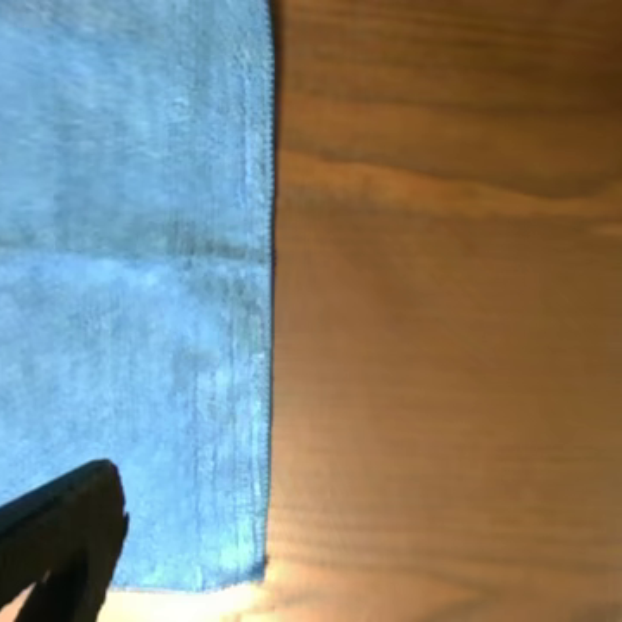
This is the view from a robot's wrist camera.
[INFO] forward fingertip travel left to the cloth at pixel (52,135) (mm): 165
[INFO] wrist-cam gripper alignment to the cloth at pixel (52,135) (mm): 136 to the left, 41 up
